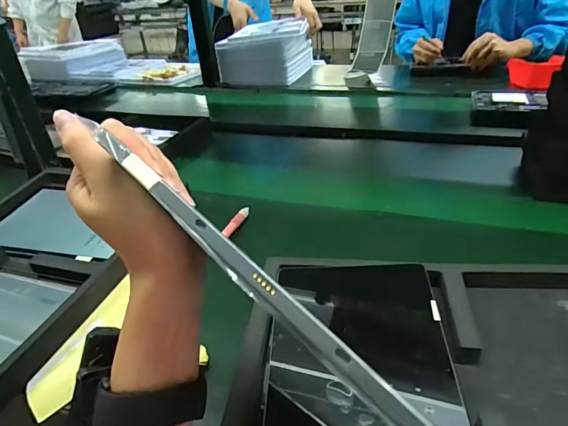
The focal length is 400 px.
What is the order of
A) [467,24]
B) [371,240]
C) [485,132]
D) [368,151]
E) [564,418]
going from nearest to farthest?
[564,418] → [371,240] → [485,132] → [368,151] → [467,24]

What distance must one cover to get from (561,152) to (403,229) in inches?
12.89

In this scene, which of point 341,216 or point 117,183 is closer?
point 117,183

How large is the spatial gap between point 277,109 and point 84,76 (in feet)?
2.862

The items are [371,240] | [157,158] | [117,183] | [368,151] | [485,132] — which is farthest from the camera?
[368,151]

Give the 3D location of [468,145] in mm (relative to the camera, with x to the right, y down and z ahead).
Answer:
(517, -190, 1115)

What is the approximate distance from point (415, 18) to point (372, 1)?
583mm

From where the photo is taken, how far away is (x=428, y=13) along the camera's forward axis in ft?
4.872

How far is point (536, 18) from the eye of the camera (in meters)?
1.356

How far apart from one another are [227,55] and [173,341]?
128.5cm

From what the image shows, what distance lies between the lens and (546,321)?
0.402 metres

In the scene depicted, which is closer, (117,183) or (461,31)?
(117,183)

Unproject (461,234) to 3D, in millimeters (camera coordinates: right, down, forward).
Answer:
(248, 30, 557)

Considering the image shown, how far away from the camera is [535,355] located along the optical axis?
37.5cm

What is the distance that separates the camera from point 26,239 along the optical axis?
66.6cm

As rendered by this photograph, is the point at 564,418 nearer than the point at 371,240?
Yes

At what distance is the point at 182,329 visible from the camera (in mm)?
232

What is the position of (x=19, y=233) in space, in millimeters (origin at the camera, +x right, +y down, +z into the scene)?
(-439, 34, 659)

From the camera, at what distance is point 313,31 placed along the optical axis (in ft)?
5.090

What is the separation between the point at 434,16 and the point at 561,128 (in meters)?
1.025

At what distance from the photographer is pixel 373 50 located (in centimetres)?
123.0

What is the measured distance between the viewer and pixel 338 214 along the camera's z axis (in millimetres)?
605

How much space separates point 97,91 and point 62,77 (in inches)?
13.47
